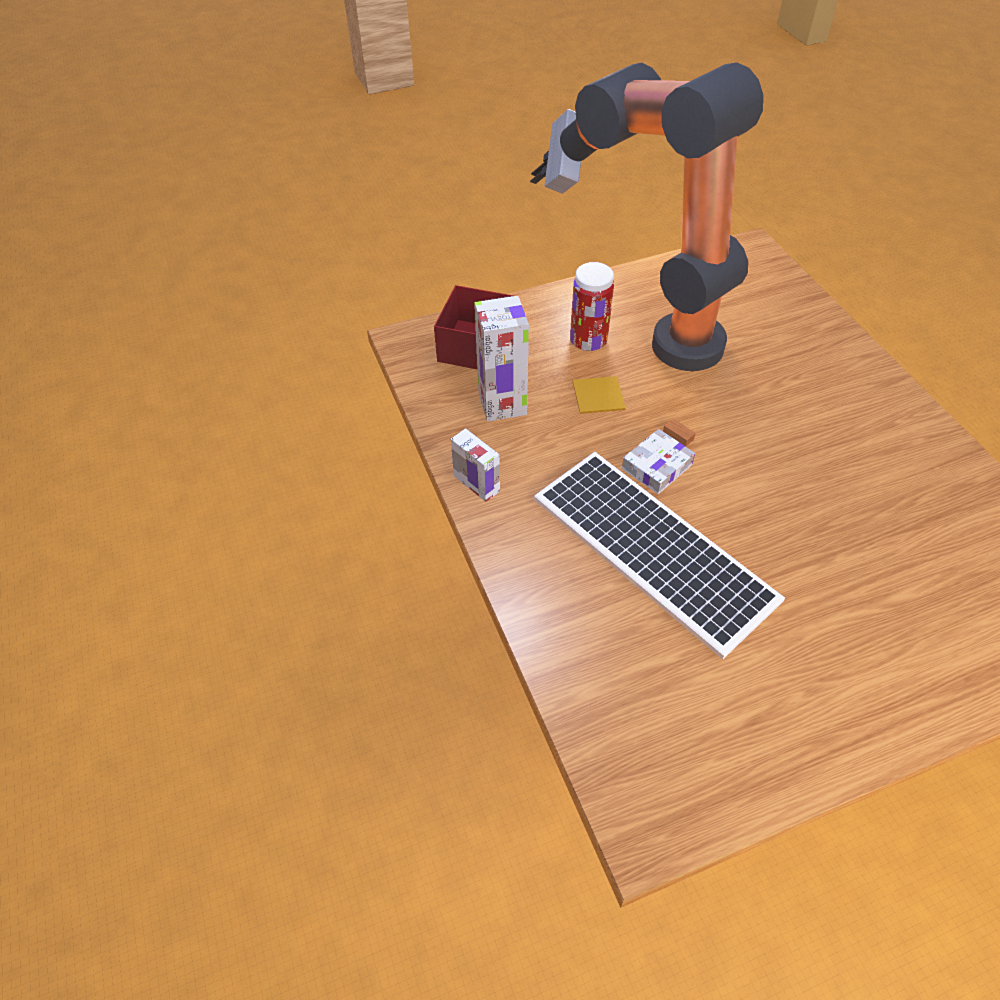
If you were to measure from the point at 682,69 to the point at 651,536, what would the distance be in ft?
9.42

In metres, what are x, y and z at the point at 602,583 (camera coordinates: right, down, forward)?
(0.143, 0.116, 1.168)

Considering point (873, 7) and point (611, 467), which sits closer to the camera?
point (611, 467)

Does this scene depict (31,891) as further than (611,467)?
Yes

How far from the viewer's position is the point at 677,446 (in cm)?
128.5

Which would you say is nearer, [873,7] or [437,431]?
[437,431]

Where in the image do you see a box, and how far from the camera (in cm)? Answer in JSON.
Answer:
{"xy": [502, 357], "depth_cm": 125.8}

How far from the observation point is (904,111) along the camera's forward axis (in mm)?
3153

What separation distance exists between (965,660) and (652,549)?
42.4cm

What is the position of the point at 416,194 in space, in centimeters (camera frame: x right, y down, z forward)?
(-28.4, -103.9, 284.7)

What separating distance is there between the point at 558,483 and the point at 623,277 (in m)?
0.54

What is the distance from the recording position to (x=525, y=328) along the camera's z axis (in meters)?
1.22

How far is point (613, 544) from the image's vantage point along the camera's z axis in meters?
1.19

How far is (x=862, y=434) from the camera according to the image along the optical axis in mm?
1334

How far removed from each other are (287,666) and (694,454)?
982 mm

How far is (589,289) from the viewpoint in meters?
1.36

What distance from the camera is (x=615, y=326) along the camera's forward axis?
59.12 inches

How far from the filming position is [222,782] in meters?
1.61
